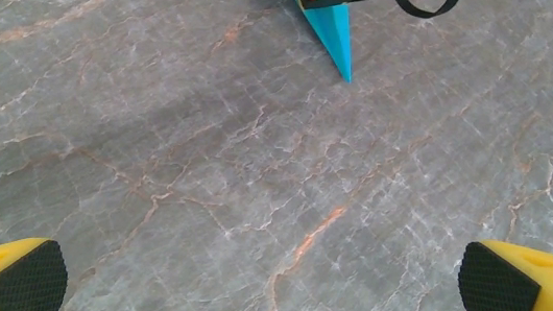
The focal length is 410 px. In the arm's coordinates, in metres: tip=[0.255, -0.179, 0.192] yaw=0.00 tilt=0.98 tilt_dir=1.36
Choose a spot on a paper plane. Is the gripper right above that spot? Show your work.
Paper plane: pixel (333, 38)
Where the gripper would land: (181, 301)
Offset right in the picture ≈ 0.110 m
Offset up in the picture ≈ 0.202 m
Picture right, in the arm's axes = (cos(yaw), sin(yaw)) = (cos(0.00), sin(0.00)) = (1.000, 0.000)
Picture up, in the arm's axes = (-sin(yaw), cos(yaw)) = (0.000, 1.000)
Move = offset right × picture right + offset up × picture up = 0.110 × (1.000, 0.000) + 0.202 × (0.000, 1.000) = (0.110, 0.202) m
Goal = tip + move = (0.255, -0.179) + (0.110, 0.202) = (0.365, 0.023) m
Distance to move = √(0.110² + 0.202²) = 0.230 m
Lined up (within 0.02 m)? 0.230 ≥ 0.02, so no
